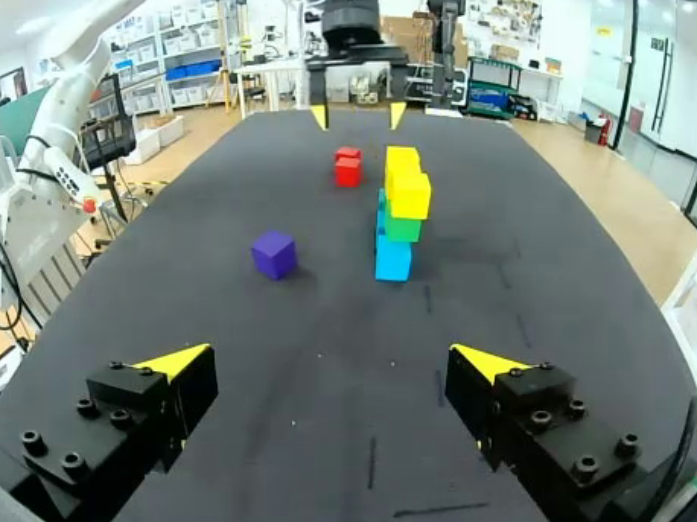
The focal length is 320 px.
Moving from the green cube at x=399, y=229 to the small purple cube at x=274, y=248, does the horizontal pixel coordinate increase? No.
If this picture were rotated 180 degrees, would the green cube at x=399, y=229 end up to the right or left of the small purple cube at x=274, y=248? Left.
